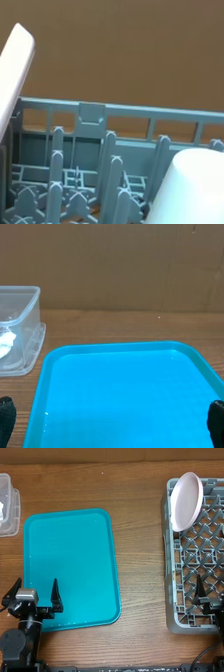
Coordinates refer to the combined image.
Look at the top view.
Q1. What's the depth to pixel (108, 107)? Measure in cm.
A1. 44.9

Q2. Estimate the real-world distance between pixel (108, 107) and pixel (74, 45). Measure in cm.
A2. 17.8

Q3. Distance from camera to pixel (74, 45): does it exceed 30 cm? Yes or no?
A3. yes

